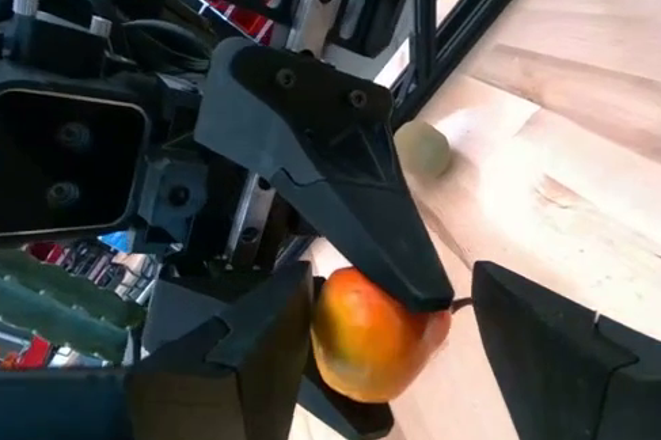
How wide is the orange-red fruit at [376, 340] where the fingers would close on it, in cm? Probably around 2.6 cm.
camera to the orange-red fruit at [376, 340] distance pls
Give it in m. Roughly 0.091 m.
